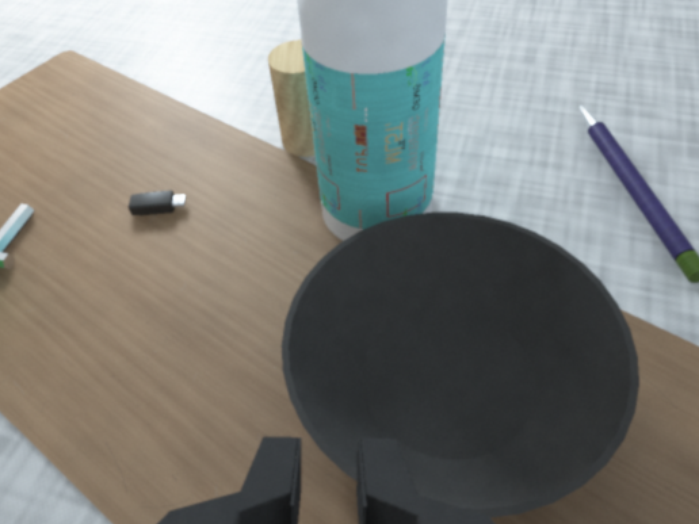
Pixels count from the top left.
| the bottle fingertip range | 6.3 inches |
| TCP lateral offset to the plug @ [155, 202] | 4.0 inches to the left |
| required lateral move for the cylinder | left |
